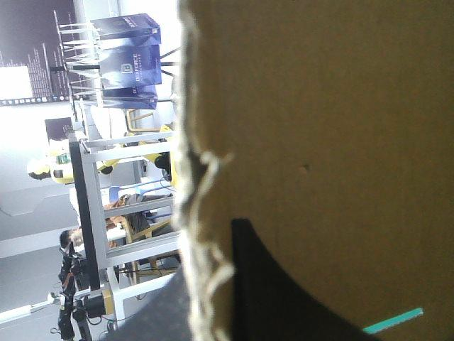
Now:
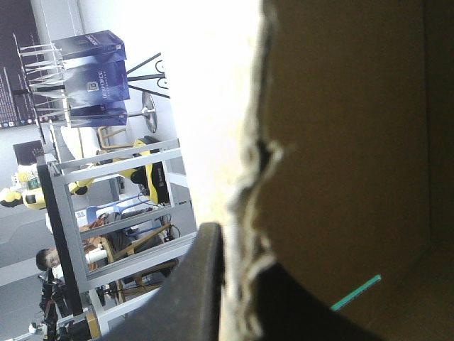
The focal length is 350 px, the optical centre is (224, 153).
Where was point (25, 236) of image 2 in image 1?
[49, 209]
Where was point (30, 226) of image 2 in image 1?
[54, 199]
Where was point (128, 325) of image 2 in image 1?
on the gripper
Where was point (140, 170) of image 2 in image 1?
[165, 156]
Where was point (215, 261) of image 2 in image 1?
on the gripper
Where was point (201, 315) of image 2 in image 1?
on the gripper
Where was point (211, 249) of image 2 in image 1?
on the gripper
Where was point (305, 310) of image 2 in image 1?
on the gripper
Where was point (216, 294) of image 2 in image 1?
on the gripper
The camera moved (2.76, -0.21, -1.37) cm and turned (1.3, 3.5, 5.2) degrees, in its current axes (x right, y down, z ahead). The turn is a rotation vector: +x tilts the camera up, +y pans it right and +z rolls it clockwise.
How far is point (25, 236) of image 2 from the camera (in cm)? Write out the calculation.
In image 1: (49, 209)
Lens distortion: small
With the camera's turn undone = (49, 209) rotated by (-1.3, -3.5, -5.2) degrees = (27, 236)
Disparity in x = 27 − 25 = 2 px, too small to triangulate
Depth ≈ 375.2 cm
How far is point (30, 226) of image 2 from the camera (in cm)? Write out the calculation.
In image 1: (54, 199)
Lens distortion: small
With the camera's turn undone = (54, 199) rotated by (-1.3, -3.5, -5.2) degrees = (32, 225)
Disparity in x = 32 − 30 = 2 px, too small to triangulate
Depth ≈ 376.7 cm
